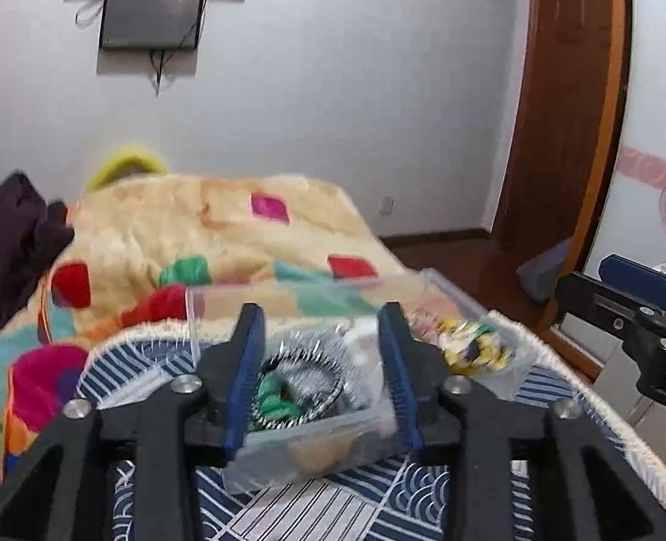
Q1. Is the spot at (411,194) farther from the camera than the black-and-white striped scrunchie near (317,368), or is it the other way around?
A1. the spot at (411,194)

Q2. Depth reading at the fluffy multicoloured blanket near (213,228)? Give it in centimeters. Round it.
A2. 70 centimeters

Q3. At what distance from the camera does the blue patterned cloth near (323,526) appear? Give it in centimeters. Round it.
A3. 20 centimeters

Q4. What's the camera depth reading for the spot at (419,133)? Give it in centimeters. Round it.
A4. 184 centimeters

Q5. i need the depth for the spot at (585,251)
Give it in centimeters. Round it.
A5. 117 centimeters

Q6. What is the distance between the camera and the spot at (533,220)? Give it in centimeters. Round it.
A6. 201 centimeters

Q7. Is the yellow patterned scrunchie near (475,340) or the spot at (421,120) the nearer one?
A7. the yellow patterned scrunchie near (475,340)

